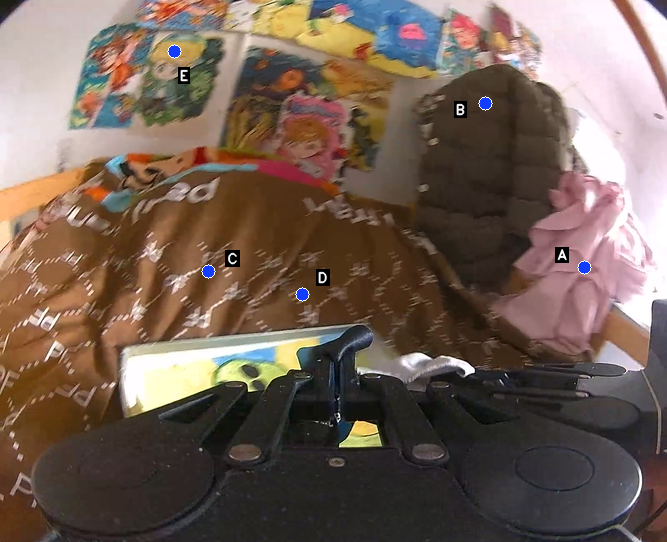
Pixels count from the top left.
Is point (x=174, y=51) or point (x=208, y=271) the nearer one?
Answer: point (x=208, y=271)
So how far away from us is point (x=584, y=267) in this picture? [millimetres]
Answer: about 461 mm
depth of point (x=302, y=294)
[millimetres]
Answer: about 492 mm
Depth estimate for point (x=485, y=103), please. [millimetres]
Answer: about 663 mm
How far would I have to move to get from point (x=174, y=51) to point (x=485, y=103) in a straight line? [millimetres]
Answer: about 940 mm
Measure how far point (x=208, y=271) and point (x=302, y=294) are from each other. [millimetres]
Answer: about 151 mm
